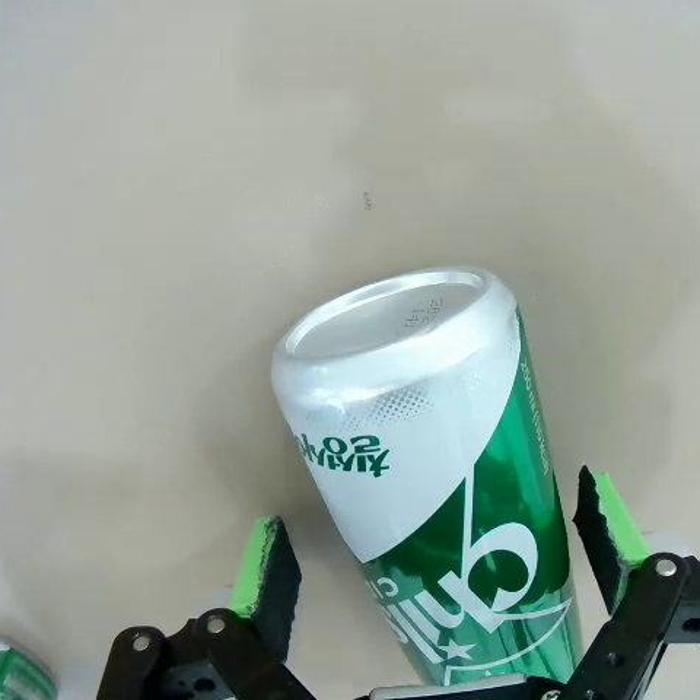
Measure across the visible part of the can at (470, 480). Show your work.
Physical size ≈ 5.0 cm
Edges: (330, 511), (550, 463)
Size in pixels = √((550 − 330)² + (511 − 463)²) = 225 px
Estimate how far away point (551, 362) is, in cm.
14.6
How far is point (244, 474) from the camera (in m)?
0.149
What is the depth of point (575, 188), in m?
0.129
